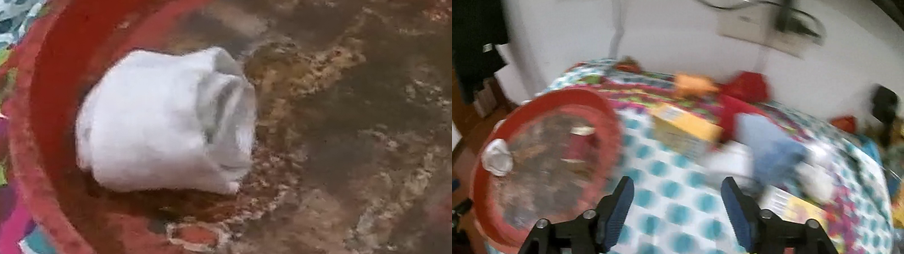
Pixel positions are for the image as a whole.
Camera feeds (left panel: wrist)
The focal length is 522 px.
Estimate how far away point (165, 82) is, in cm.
18.6
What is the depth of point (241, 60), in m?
0.27
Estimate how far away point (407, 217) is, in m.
0.20
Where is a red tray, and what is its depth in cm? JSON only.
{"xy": [62, 45], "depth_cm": 26.0}
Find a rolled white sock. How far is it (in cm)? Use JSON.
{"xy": [167, 129], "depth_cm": 17.9}
